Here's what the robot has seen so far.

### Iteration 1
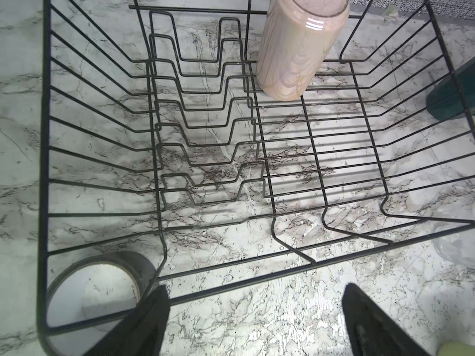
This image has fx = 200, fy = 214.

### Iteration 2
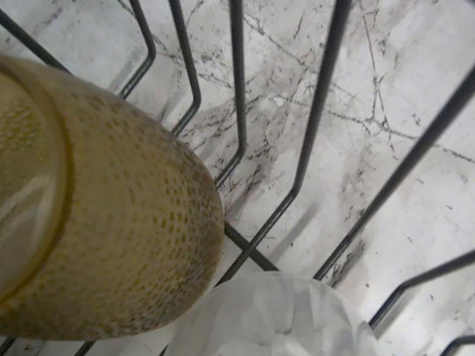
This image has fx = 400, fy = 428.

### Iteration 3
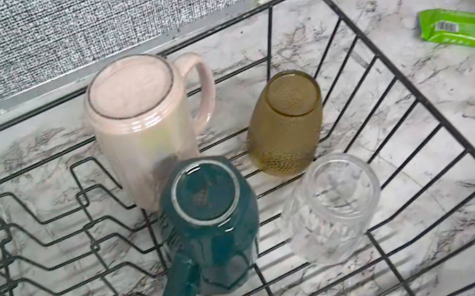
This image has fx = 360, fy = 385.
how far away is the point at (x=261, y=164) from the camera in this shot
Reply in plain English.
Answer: The depth is 368 millimetres.
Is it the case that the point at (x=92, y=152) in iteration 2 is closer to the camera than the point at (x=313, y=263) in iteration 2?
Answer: Yes.
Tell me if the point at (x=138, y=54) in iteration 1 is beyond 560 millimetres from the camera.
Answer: No.
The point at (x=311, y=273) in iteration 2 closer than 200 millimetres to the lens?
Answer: Yes.
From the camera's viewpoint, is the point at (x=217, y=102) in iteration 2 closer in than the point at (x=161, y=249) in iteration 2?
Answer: No.
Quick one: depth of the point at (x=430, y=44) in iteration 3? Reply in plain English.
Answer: Roughly 492 millimetres from the viewpoint.
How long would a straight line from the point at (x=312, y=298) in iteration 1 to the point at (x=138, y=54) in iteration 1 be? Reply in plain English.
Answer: I'd say 416 millimetres.
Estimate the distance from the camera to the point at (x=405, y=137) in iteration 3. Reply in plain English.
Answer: Maybe 423 millimetres.
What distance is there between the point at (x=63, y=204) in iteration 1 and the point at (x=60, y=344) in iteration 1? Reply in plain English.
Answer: Straight line: 141 millimetres.
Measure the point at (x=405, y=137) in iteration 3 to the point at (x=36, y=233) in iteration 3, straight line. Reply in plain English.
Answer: I get 412 millimetres.
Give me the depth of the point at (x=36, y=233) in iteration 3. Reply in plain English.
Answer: Somewhere near 350 millimetres.
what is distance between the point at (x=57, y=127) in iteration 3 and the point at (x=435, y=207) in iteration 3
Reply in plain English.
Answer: approx 426 millimetres
